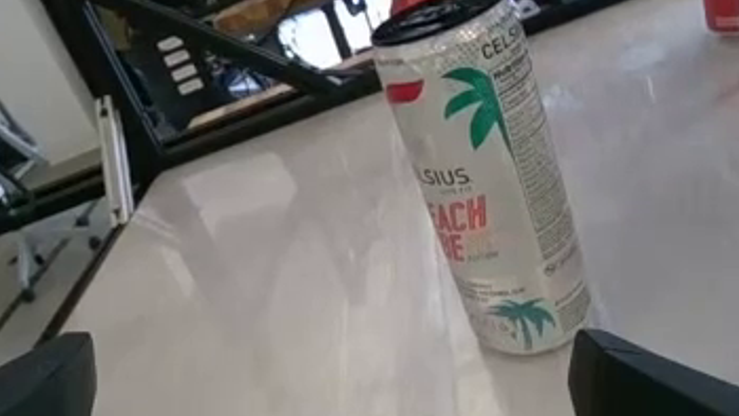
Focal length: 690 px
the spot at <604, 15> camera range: 28.1 inches
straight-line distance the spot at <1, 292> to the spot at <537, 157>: 114.7 inches
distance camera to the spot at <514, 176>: 11.3 inches
